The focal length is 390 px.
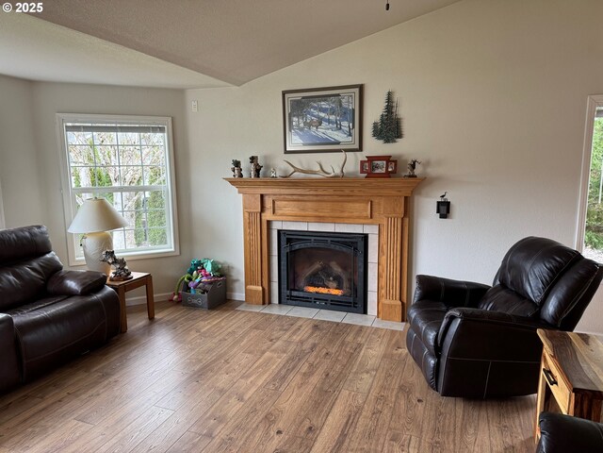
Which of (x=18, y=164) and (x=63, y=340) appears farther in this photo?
(x=18, y=164)

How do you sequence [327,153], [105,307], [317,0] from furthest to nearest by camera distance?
[327,153] → [105,307] → [317,0]

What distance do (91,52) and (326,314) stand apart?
3.03 m

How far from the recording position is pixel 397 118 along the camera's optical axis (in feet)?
11.8

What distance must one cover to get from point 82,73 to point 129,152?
0.94m

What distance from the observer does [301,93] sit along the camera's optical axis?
387cm

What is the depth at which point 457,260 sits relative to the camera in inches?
141

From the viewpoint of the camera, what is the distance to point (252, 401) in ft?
8.02

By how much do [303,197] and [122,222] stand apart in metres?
1.76

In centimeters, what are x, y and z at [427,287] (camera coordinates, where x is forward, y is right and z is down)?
(296, 96, 47)

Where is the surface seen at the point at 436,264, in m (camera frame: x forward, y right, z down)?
(3.65, 1.28, 0.36)

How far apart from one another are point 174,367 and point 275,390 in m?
0.83

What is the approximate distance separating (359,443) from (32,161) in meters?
3.87

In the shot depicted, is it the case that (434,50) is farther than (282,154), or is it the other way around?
(282,154)

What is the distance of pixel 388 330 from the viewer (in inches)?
139

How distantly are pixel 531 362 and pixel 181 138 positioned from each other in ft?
12.7

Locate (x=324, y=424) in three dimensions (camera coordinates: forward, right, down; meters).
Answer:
(2.22, 0.13, 1.14)

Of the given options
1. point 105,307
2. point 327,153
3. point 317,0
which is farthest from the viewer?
point 327,153

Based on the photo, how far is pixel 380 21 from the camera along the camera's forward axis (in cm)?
333

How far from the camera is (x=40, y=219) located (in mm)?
3865

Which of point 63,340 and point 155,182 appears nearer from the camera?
point 63,340

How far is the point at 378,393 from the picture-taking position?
2527 millimetres

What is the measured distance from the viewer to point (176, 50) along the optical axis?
2982 mm
